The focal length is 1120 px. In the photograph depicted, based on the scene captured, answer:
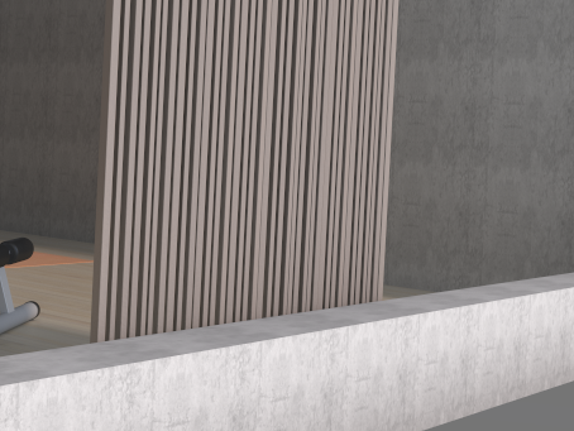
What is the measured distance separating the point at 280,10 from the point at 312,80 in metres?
0.21

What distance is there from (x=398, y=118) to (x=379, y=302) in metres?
2.61

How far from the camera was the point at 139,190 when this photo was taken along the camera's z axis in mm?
2350

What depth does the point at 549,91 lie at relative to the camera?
513 cm

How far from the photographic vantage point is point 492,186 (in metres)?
5.30

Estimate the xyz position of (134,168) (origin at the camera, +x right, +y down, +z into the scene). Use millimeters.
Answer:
(-323, -99, 2361)

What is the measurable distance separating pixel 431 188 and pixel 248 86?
2.98m

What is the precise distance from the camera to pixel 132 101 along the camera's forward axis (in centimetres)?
231

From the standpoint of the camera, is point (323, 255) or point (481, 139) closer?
point (323, 255)

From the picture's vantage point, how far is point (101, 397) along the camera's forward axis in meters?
2.01

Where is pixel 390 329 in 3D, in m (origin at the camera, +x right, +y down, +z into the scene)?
(0.25, 0.28, 2.81)

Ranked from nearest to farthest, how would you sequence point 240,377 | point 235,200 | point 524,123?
1. point 240,377
2. point 235,200
3. point 524,123

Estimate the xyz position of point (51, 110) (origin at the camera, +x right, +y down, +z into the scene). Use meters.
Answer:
(-1.51, -0.67, 7.08)

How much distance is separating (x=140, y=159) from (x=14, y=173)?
17.0 ft

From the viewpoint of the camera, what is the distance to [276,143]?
272 cm

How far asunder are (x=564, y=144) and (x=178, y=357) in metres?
3.30

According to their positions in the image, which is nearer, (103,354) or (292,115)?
(103,354)

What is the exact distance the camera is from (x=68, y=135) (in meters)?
6.99

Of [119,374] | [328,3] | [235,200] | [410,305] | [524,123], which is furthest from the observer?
[524,123]

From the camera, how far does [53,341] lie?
3.61 metres

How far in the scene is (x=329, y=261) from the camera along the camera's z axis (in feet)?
9.67

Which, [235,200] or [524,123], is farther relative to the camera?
[524,123]

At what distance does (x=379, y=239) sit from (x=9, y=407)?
1.52m
